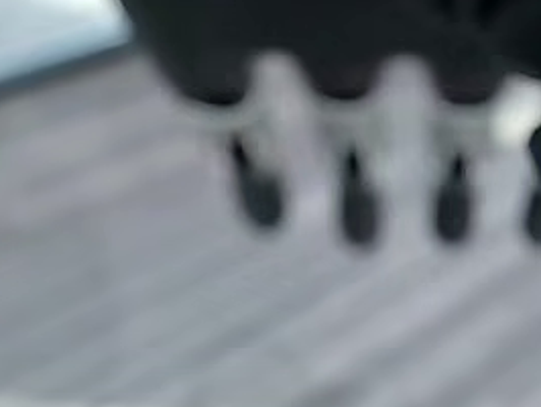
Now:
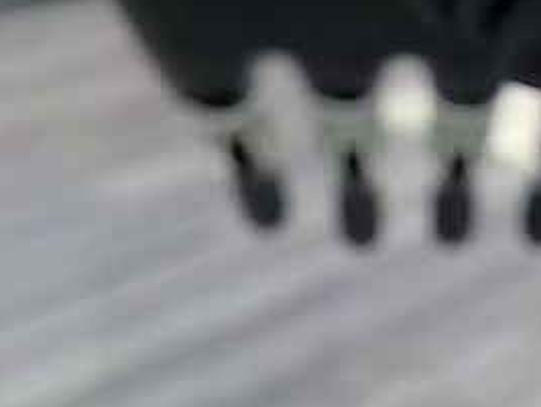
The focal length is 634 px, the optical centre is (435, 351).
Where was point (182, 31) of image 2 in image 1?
on the gripper
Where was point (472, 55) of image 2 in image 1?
on the gripper
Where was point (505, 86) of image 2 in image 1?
on the gripper
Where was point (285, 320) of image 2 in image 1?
[432, 379]
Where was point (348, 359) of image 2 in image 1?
[490, 403]
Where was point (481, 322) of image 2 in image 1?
out of view
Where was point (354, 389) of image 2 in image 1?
out of view
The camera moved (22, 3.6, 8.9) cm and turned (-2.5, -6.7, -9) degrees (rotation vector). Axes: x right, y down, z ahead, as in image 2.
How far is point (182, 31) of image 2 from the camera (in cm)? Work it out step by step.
Match in image 1: it moves with the camera, so can't triangulate
Depth ≈ 8.4 cm
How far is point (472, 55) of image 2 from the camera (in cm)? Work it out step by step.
Match in image 1: it moves with the camera, so can't triangulate
Depth ≈ 9.4 cm
